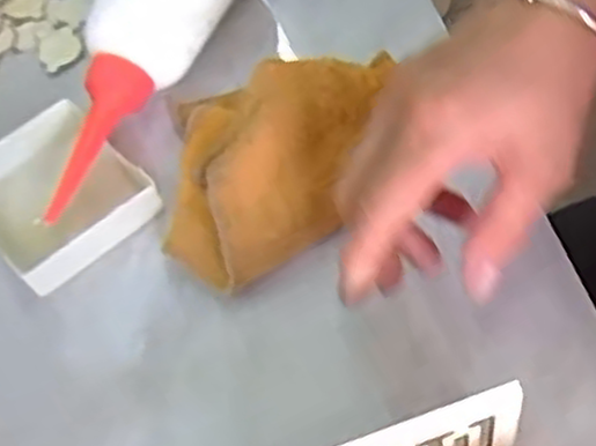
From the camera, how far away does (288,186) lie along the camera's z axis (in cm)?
37.5

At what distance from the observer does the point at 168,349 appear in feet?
1.220

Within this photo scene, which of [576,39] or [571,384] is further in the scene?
[571,384]

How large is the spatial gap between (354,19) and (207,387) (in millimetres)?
221

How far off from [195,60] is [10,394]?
0.186 m

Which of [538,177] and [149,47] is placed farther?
[149,47]

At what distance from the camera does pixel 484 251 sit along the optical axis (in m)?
0.306

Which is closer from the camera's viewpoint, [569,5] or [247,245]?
[569,5]

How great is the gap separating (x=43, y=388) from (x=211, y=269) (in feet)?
0.280

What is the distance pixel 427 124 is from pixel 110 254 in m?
0.183

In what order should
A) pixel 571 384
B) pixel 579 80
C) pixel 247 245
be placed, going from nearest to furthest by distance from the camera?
pixel 579 80 → pixel 571 384 → pixel 247 245

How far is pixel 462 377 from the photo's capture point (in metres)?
0.340

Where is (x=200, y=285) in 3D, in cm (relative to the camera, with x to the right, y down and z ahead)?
(-4.2, 2.8, 38.3)

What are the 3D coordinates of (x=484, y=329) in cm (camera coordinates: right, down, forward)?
(7.8, 4.5, 34.8)

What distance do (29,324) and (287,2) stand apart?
21.8cm

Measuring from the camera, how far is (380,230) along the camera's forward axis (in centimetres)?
30.4

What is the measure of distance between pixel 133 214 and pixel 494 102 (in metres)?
0.187

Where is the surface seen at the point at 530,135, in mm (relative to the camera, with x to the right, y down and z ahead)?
(80, -30, 287)

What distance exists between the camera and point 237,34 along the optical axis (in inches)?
18.86

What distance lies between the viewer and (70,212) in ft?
1.354

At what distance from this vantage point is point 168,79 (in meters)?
0.444

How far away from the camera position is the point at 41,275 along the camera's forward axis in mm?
389

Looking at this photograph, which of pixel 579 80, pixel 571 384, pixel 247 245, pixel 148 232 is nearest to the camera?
pixel 579 80
